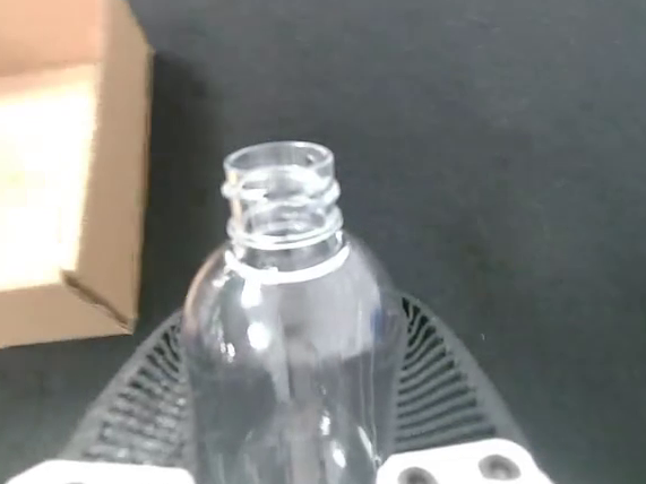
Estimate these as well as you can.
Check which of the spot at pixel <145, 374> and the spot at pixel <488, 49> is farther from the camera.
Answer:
spot at pixel <488, 49>
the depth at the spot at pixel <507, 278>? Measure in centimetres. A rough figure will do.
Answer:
19
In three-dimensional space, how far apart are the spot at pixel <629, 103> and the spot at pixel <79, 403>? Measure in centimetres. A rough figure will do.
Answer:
25
